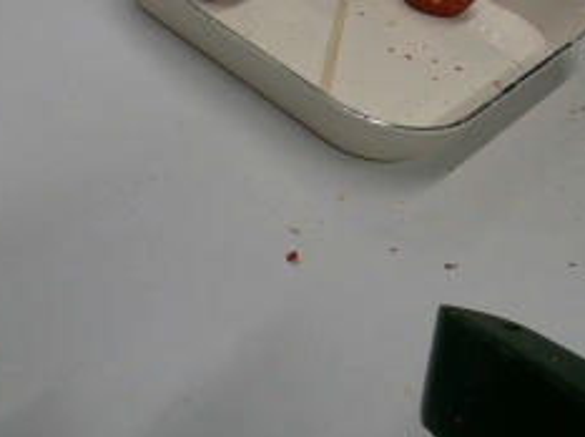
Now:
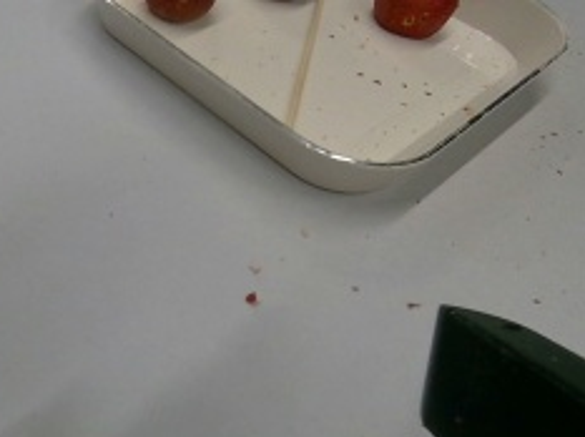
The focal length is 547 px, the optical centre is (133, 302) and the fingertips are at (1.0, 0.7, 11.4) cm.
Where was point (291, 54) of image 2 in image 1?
[322, 29]
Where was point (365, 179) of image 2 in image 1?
[400, 146]
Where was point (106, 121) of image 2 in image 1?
[143, 91]
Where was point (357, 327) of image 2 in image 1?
[397, 286]
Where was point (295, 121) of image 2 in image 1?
[329, 92]
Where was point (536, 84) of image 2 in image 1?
[566, 59]
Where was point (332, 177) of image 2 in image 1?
[368, 143]
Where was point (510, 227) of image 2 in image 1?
[544, 194]
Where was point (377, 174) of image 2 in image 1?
[413, 140]
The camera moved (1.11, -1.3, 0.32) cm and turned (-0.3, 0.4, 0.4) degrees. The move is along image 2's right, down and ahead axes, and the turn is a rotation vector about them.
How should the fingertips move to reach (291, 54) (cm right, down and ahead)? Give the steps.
Match in image 1: (322, 29)
Lens distortion: small
With the camera's turn undone = (322, 29) rotated by (0.3, -0.4, -0.4) degrees = (316, 25)
Shift in y = 25 - 54 = -29 px
Pixels from centre = 25 - 302 = -277 px
Depth = (focal length * move down - pixels from centre * move ahead) / shift = (547 * (-1.3) - (-277) * 0.32) / (-29) = (-711.1 - (-88.64)) / (-29) = -622.46 / (-29) = 21.5 cm
Right of the camera = (x - centre x) * depth / focal length = (291 - 133) * 21.5 / 547 = 6.2 cm
Down from the camera = (y - centre y) * depth / focal length = (54 - 302) * 21.5 / 547 = -9.7 cm
Offset = (right, down, depth) - fingertips = (6.2, -9.7, 21.5) - (1.0, 0.7, 11.4) = (5.2, -10.4, 10.1) cm
Would the fingertips close on that exact spot? no
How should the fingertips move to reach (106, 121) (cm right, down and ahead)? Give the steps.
Match in image 1: (143, 91)
Lens distortion: small
With the camera's turn undone = (143, 91) rotated by (0.3, -0.4, -0.4) degrees = (138, 88)
Shift in y = 88 - 121 = -33 px
Pixels from centre = 88 - 302 = -214 px
Depth = (focal length * move down - pixels from centre * move ahead) / shift = (547 * (-1.3) - (-214) * 0.32) / (-33) = (-711.1 - (-68.48)) / (-33) = -642.62 / (-33) = 19.5 cm
Right of the camera = (x - centre x) * depth / focal length = (106 - 133) * 19.5 / 547 = -1.0 cm
Down from the camera = (y - centre y) * depth / focal length = (121 - 302) * 19.5 / 547 = -6.5 cm
Offset = (right, down, depth) - fingertips = (-1.0, -6.5, 19.5) - (1.0, 0.7, 11.4) = (-2.0, -7.2, 8.1) cm
Would the fingertips close on that exact spot? no
